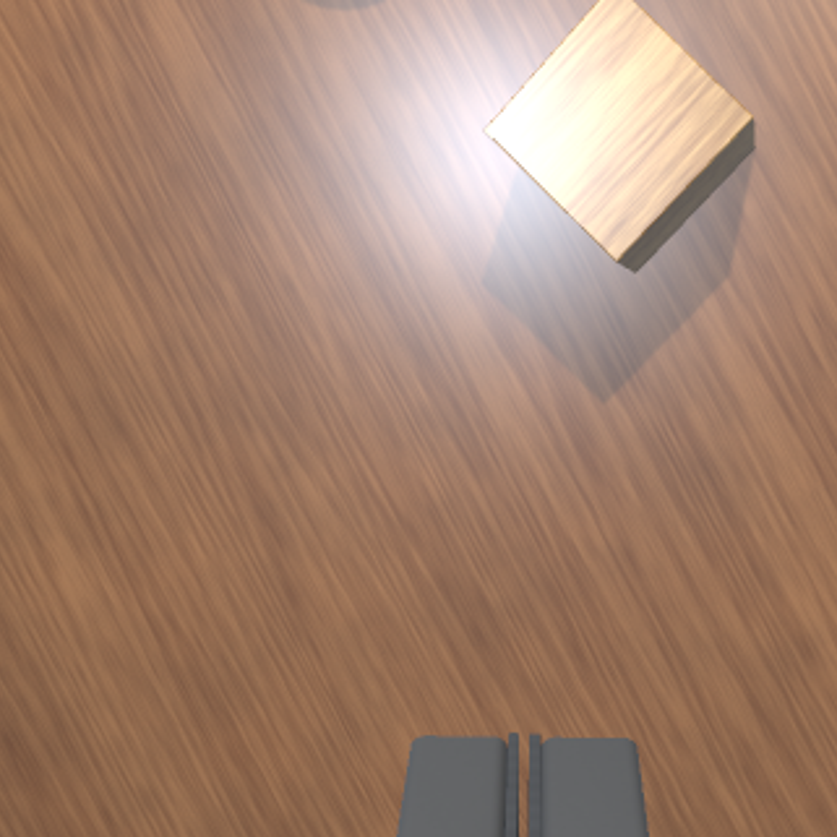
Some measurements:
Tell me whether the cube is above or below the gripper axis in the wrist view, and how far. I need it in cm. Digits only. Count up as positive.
+3.8
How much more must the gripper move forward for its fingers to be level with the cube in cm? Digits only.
26.9
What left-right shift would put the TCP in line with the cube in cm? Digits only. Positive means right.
+2.9
